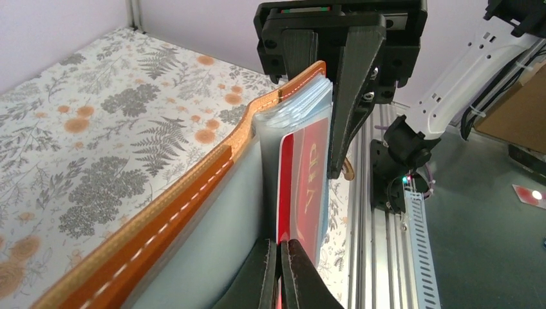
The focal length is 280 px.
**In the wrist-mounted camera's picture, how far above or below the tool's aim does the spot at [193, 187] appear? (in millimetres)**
That's 40 mm up, gripper frame.

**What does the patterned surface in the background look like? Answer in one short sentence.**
It is a pale surface printed with grey leaves and orange flowers.

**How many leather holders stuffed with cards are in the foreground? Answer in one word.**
One

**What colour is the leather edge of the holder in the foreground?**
Orange-brown

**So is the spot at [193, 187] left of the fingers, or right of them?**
I'm going with left.

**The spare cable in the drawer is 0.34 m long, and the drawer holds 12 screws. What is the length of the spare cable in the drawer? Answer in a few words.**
0.34 m

